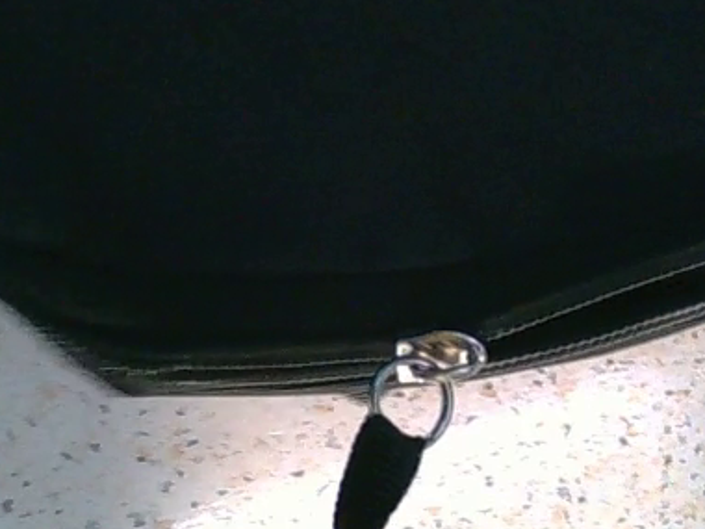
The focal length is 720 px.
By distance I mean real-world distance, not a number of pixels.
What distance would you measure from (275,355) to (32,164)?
6.0 centimetres

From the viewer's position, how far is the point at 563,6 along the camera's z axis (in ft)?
0.49

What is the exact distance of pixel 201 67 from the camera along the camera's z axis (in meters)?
0.14

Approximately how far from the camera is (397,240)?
0.15 m

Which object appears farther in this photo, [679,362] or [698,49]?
[679,362]

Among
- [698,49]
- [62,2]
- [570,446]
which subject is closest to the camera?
[62,2]

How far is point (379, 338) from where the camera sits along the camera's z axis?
131 mm

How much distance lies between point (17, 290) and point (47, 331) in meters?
0.01

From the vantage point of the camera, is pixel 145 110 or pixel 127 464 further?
pixel 127 464

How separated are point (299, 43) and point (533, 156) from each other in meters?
0.05

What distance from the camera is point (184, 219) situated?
145mm

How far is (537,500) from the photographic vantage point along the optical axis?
7.32 inches

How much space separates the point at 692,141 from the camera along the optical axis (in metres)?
0.16

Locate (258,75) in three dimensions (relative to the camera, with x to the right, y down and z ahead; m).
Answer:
(-0.018, -0.036, 0.143)

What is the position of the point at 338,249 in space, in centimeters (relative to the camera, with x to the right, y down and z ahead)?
(-0.3, -0.3, 14.6)

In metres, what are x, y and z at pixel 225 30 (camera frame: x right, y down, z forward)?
(-0.024, -0.044, 0.141)

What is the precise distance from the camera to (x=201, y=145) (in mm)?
144

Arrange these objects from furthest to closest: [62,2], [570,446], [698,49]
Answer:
[570,446], [698,49], [62,2]

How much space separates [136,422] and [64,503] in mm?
26

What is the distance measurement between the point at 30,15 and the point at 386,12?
0.07 metres

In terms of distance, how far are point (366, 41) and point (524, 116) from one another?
0.04 m

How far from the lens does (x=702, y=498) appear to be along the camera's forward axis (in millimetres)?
196

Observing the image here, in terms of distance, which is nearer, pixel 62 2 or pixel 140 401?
pixel 62 2
